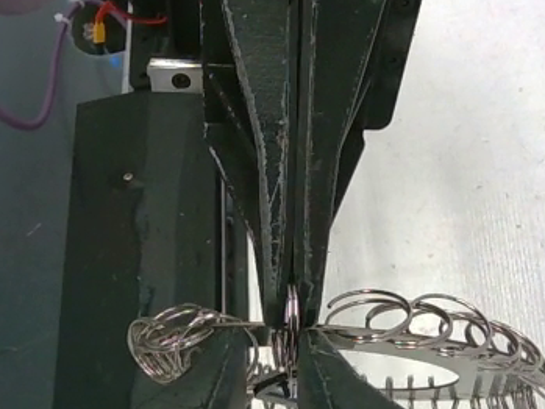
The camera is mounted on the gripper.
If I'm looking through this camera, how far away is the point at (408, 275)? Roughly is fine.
Somewhere near 0.43 metres.

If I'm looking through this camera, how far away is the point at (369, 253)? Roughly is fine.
Somewhere near 0.44 metres.

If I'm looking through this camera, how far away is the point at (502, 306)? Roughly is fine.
Somewhere near 0.40 metres.

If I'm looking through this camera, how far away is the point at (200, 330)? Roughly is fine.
Somewhere near 0.17 metres.

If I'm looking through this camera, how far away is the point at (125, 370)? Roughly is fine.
Somewhere near 0.46 metres.

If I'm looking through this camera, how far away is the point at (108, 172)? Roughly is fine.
Somewhere near 0.53 metres.

